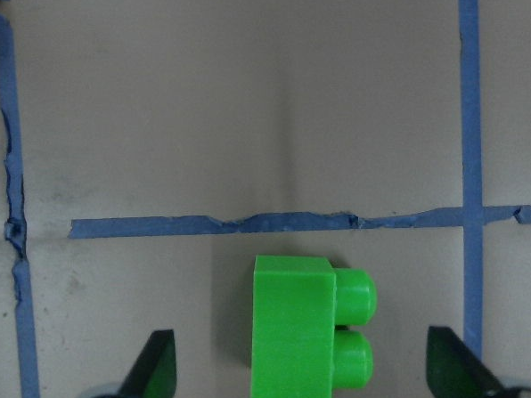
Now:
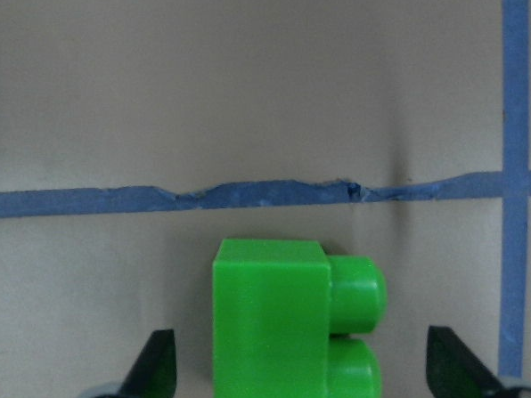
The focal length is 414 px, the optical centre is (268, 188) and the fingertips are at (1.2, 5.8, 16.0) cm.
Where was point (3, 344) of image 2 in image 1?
[88, 333]
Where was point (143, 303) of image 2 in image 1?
[196, 303]
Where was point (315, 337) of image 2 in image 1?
[324, 327]
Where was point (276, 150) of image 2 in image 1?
[296, 189]
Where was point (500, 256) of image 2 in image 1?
[462, 270]
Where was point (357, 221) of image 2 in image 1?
[356, 242]
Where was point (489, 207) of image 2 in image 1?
[453, 233]
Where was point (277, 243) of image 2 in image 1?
[297, 258]
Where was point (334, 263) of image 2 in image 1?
[338, 273]
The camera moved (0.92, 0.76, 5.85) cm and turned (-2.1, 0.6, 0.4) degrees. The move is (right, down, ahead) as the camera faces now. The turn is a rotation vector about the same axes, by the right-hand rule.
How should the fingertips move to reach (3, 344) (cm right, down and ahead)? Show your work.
Same point in image 1: (88, 333)
Lens distortion: small
Without the rotation = (88, 333) rotated by (2.1, -0.6, -0.4) degrees = (86, 318)
Disparity in x = 86 - 3 = 83 px
Pixels from centre = 86 - 268 = -182 px
Depth = (focal length * move right - pixels from centre * move ahead) / disparity = (414 * 0.92 - (-182) * 5.85) / 83 = (380.88 - (-1064.7)) / 83 = 1445.58 / 83 = 17.4 cm
Right of the camera = (x - centre x) * depth / focal length = (3 - 268) * 17.4 / 414 = -11.1 cm
Down from the camera = (y - centre y) * depth / focal length = (344 - 188) * 17.4 / 414 = 6.6 cm
From the fingertips = (right, down, depth) - fingertips = (-11.1, 6.6, 17.4) - (1.2, 5.8, 16.0) = (-12.3, 0.8, 1.4) cm
Between the fingers? no
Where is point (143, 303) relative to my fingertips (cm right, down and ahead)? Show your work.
Same point in image 1: (196, 303)
Lens distortion: small
Without the rotation = (196, 303) rotated by (2.1, -0.6, -0.4) degrees = (193, 288)
Disparity in x = 193 - 143 = 50 px
Pixels from centre = 193 - 268 = -75 px
Depth = (focal length * move right - pixels from centre * move ahead) / disparity = (414 * 0.92 - (-75) * 5.85) / 50 = (380.88 - (-438.75)) / 50 = 819.63 / 50 = 16.4 cm
Right of the camera = (x - centre x) * depth / focal length = (143 - 268) * 16.4 / 414 = -5.0 cm
Down from the camera = (y - centre y) * depth / focal length = (303 - 188) * 16.4 / 414 = 4.6 cm
From the fingertips = (right, down, depth) - fingertips = (-5.0, 4.6, 16.4) - (1.2, 5.8, 16.0) = (-6.2, -1.2, 0.4) cm
Between the fingers? no
